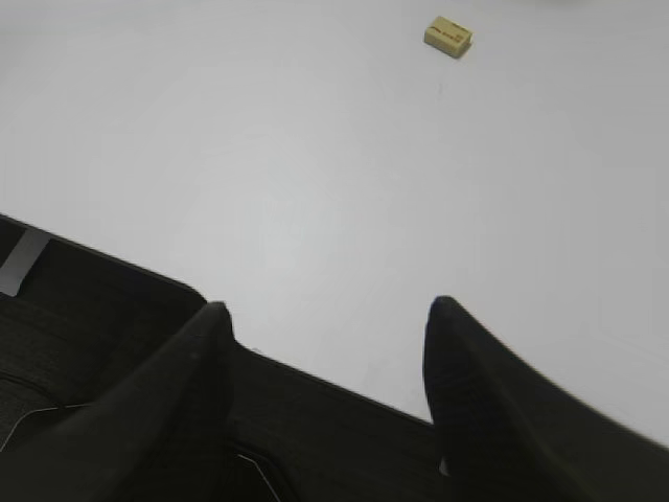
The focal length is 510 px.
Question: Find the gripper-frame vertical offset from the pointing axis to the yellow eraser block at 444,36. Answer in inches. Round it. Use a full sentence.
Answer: The gripper-frame vertical offset from the gripper line to the yellow eraser block at 444,36 comes out to 2 in up.

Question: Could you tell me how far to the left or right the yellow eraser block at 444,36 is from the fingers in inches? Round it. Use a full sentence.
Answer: The sideways correction needed to align the end effector with the yellow eraser block at 444,36 is 4 in right.

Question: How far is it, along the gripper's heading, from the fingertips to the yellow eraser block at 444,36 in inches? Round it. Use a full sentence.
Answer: The fingertips would draw even with the yellow eraser block at 444,36 after a forward move of 13 in.

